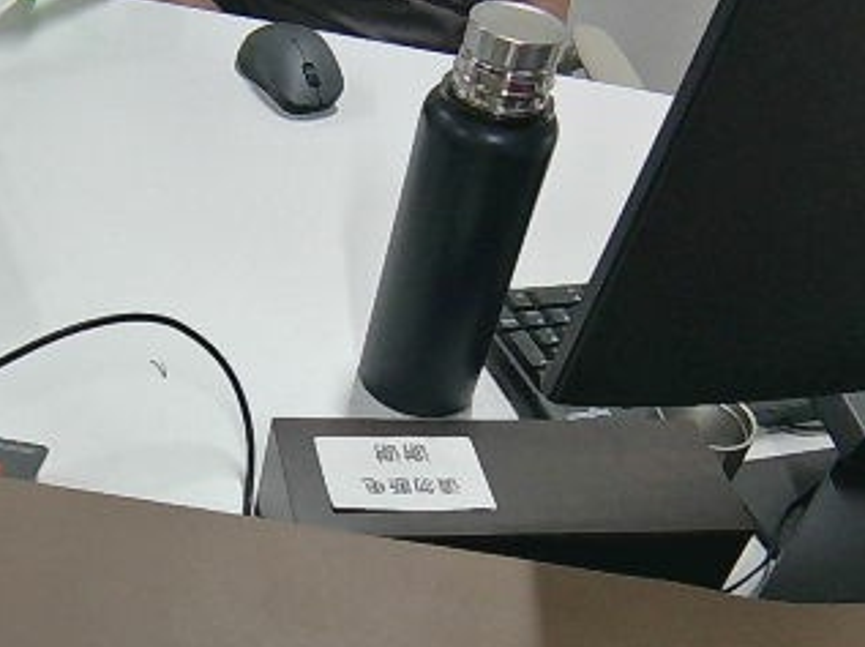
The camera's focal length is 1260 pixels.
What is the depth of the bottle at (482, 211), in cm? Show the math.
Real size ≈ 6.8 cm
Endpoints: (401, 188), (527, 224)
Size in the image = √((527 - 401)² + (224 - 188)²) = 131 px
Depth = focal length · real size / size in the image = 1260 · 6.8 / 131 = 65.4 cm
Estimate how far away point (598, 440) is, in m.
0.64
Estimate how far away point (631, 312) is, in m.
0.51
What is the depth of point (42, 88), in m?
0.94
